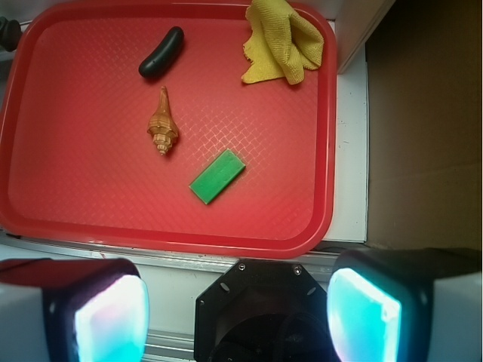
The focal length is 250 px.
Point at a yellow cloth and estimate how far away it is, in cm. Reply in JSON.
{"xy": [283, 41], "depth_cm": 26.0}
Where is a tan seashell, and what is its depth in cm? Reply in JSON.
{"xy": [164, 127], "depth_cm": 27.1}
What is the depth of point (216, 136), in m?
0.30
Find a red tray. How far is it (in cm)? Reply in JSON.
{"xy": [46, 114], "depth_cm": 30.1}
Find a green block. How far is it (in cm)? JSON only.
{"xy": [216, 175], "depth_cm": 28.3}
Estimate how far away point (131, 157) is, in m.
0.29
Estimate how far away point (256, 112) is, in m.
0.30
